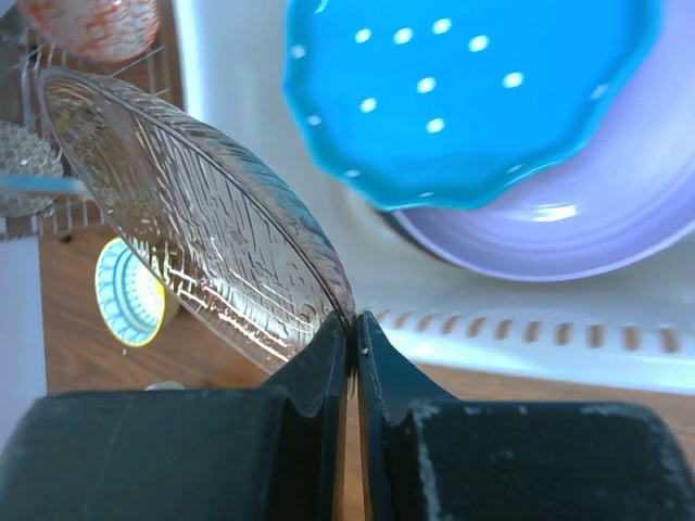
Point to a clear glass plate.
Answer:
(196, 217)

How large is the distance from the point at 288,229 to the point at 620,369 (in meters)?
0.13

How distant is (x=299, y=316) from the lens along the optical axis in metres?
0.18

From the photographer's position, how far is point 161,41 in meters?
0.43

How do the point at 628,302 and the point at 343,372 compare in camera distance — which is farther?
the point at 628,302

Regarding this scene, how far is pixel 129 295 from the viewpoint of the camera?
1.671 feet

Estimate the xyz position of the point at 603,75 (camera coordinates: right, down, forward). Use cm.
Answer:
(10.9, -8.5, 18.7)

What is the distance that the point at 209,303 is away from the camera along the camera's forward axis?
0.666 ft

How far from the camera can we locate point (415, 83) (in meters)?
0.24

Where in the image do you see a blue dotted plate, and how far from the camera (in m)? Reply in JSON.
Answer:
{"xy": [467, 87], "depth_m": 0.222}

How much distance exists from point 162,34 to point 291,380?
1.525 ft

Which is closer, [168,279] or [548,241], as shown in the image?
[168,279]

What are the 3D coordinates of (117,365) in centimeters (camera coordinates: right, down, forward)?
(-33.2, 13.7, 59.0)

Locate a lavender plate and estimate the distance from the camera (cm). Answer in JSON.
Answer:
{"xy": [586, 228], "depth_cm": 22.6}

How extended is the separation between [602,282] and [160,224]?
0.22 metres

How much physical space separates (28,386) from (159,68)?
0.59m

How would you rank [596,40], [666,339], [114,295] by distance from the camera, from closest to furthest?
[666,339]
[596,40]
[114,295]

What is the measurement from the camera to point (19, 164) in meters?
0.53

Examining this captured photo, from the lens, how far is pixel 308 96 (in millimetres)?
262

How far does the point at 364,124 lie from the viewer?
0.25 m
